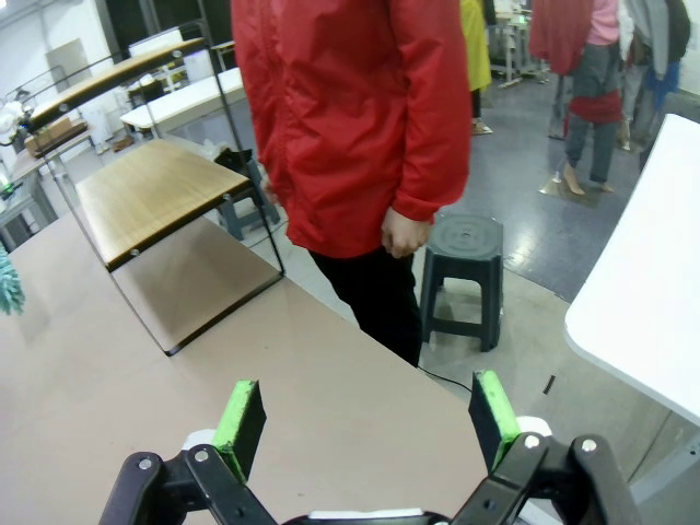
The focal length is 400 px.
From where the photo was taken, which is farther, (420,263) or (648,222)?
(420,263)

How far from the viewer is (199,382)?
0.447 meters

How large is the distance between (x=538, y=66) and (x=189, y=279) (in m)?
4.949

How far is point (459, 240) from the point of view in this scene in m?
1.304

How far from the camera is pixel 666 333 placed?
1.234ft

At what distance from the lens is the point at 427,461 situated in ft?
1.106

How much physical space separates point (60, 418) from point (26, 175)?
6.047 feet

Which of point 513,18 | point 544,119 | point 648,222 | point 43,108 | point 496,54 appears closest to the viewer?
point 43,108

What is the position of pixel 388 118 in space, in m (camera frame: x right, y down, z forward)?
(0.060, -0.238, 0.577)

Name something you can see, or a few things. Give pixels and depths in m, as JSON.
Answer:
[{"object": "dark stool", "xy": [465, 246], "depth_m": 1.274}]

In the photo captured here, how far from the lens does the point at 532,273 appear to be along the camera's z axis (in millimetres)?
1706

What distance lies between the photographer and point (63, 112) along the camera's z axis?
0.921 feet

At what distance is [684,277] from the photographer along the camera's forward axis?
0.434 m

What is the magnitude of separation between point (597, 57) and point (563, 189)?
88.1 centimetres

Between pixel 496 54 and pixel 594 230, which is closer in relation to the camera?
pixel 594 230

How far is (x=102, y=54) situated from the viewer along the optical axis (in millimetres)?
4257

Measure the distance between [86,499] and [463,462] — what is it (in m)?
0.420

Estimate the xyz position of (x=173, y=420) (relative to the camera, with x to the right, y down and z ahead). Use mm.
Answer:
(-207, 174, 409)
